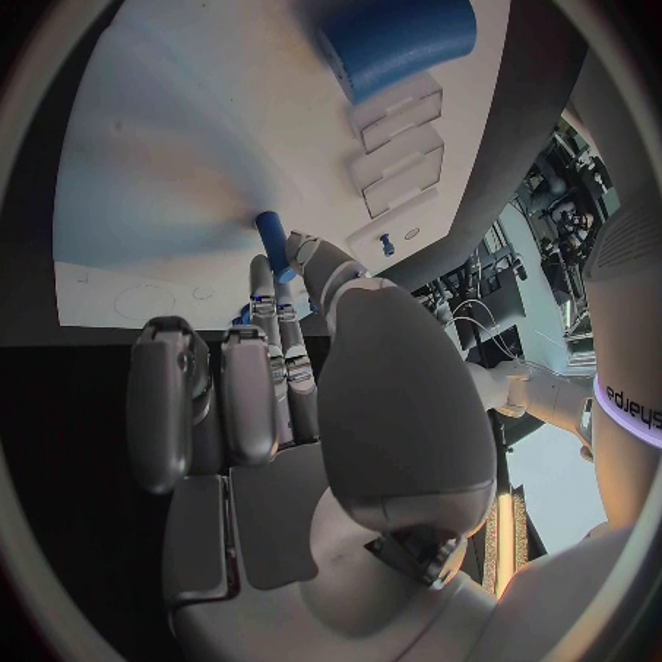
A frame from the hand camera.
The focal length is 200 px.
Which of the spot at pixel (494, 310) or the spot at pixel (481, 218) is the shorter distance from the camera?
[1] the spot at pixel (494, 310)
[2] the spot at pixel (481, 218)
2
Which of the spot at pixel (392, 187) or the spot at pixel (209, 218) is the shorter distance from the camera?
[1] the spot at pixel (209, 218)
[2] the spot at pixel (392, 187)
1
Which of the spot at pixel (371, 177) or the spot at pixel (215, 126) is the shorter distance from the camera?
[1] the spot at pixel (371, 177)
[2] the spot at pixel (215, 126)
2
